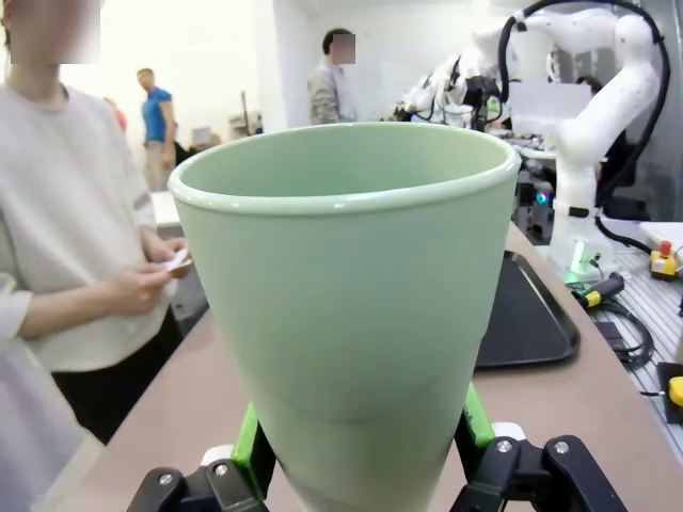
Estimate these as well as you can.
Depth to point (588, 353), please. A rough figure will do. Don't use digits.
forty-two centimetres
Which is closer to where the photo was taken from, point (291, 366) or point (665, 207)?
point (291, 366)
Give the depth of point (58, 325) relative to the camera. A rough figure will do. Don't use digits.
forty-nine centimetres
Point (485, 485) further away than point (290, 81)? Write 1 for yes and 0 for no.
0
